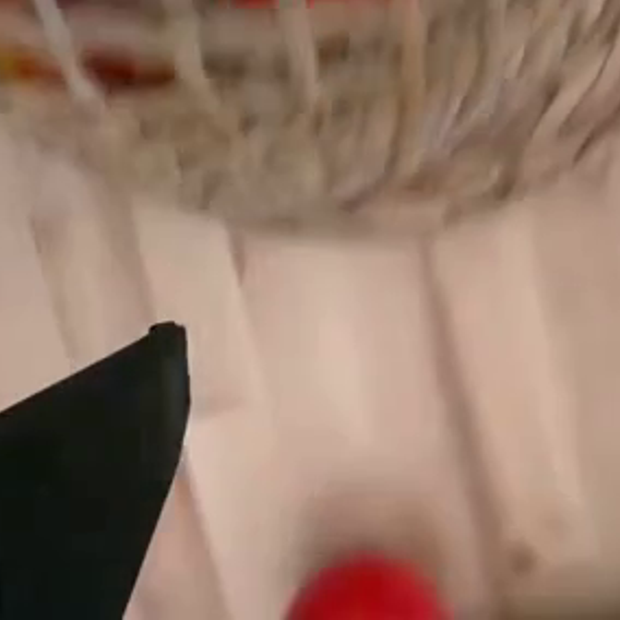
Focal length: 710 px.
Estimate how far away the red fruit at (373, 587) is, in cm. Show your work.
Physical size ≈ 6.0 cm
Edges: (306, 587), (431, 587)
Size in the image = 431 - 306 = 125 px
Distance from the camera = focal length × physical size / size in the image = 710 × 6.0 / 125 = 34.1 cm
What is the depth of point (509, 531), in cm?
34.2
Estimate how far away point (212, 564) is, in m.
0.35
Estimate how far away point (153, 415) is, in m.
0.09
